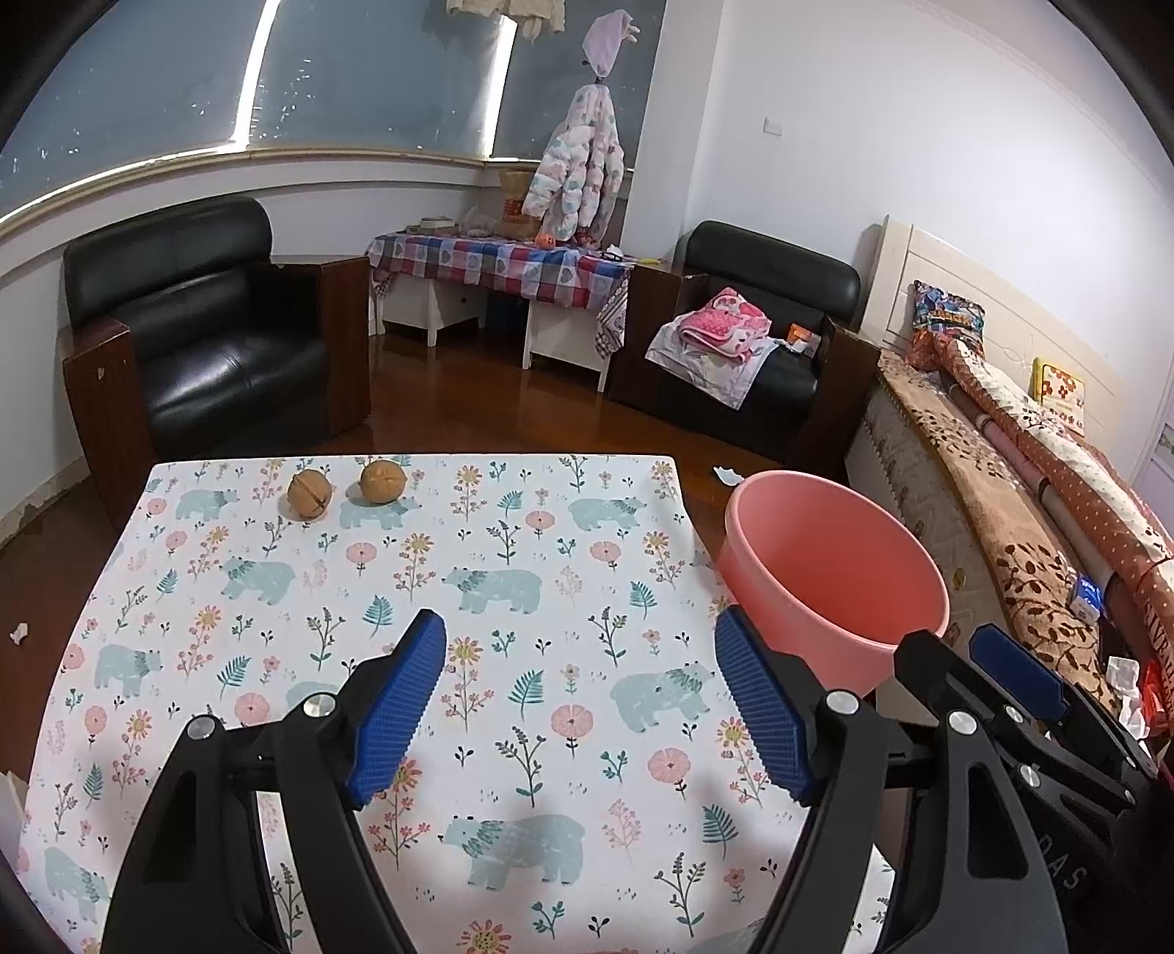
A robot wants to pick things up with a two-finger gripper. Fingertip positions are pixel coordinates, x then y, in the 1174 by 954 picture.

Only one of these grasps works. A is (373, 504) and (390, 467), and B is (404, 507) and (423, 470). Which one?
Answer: A

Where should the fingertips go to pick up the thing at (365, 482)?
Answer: [[354, 489], [414, 480]]

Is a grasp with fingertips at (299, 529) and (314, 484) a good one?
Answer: Yes

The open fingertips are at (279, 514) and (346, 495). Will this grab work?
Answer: Yes

